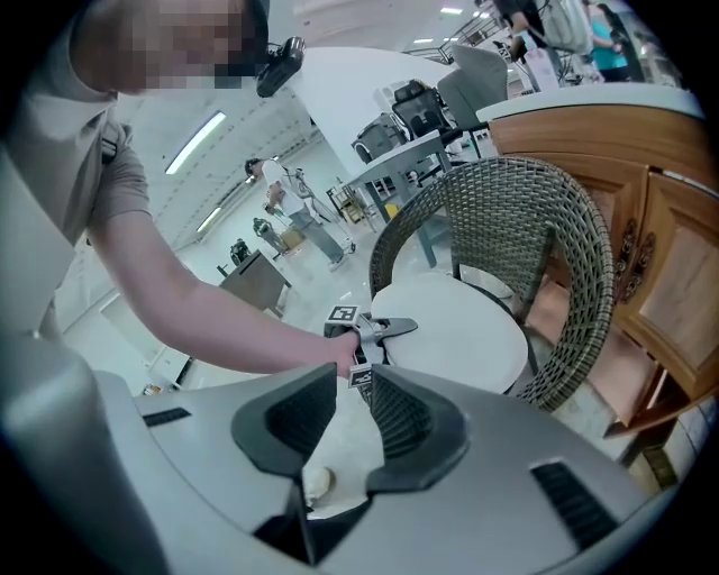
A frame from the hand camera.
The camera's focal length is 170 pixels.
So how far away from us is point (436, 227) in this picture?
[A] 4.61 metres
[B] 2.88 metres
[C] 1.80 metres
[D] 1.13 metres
D
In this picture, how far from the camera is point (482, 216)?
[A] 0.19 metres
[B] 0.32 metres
B
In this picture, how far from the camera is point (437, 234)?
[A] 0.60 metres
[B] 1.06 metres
B
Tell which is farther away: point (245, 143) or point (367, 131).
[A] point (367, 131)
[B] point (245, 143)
B
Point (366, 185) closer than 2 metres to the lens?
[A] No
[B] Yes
B
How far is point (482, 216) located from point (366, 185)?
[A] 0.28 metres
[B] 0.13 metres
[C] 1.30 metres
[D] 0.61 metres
C
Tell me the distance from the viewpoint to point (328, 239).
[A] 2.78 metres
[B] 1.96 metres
B
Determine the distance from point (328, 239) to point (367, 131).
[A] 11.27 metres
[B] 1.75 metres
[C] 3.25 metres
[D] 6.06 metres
B
